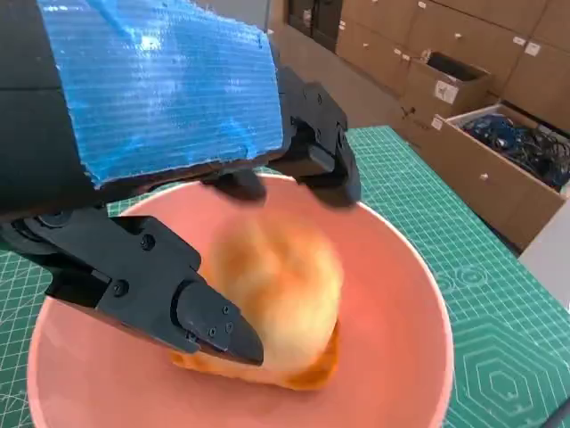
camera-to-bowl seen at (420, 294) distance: 7.9 inches
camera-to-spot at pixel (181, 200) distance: 8.7 inches
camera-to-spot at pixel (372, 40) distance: 75.4 inches
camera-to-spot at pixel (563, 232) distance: 40.0 inches
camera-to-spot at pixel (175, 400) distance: 7.5 inches
